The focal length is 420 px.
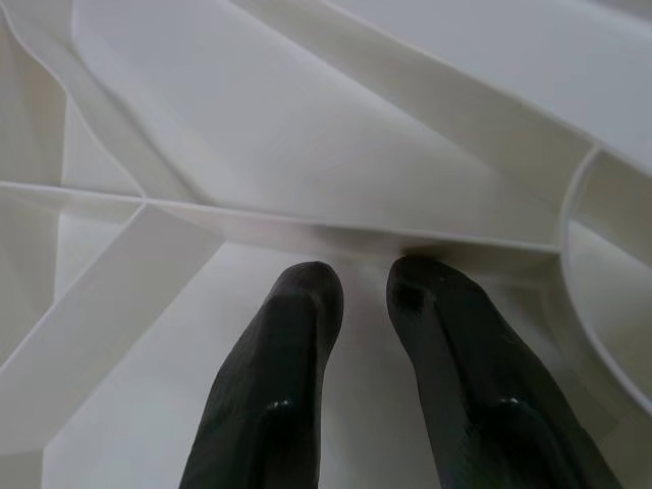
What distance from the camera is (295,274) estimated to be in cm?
8.9

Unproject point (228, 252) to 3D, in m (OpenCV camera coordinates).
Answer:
(-0.032, 0.003, 0.134)

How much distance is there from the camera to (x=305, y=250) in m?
0.122

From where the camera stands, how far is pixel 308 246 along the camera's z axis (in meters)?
0.120

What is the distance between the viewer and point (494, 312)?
0.077 metres

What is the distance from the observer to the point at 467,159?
11.6 centimetres

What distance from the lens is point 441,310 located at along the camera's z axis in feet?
0.228

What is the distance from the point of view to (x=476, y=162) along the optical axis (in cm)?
11.4

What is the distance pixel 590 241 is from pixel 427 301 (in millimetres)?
48

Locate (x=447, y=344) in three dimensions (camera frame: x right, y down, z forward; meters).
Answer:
(0.018, 0.016, 0.064)

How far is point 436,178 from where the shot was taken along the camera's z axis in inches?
4.62

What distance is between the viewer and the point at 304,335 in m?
0.065

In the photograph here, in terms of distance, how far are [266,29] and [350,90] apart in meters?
0.053

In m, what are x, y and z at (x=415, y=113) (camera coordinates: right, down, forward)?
(0.025, -0.038, 0.123)
